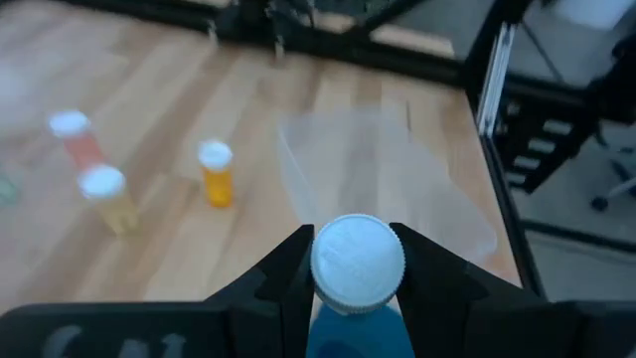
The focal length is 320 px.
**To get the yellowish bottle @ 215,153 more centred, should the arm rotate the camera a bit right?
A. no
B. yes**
A

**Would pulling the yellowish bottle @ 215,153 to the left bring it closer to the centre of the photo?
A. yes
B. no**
B

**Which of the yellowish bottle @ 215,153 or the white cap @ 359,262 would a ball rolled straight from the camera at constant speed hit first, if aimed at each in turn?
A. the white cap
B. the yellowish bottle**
A

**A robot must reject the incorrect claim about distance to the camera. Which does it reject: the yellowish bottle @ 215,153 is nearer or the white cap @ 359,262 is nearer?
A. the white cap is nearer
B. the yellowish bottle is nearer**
B

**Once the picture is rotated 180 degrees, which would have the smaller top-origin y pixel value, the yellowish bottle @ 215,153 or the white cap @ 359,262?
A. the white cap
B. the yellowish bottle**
A

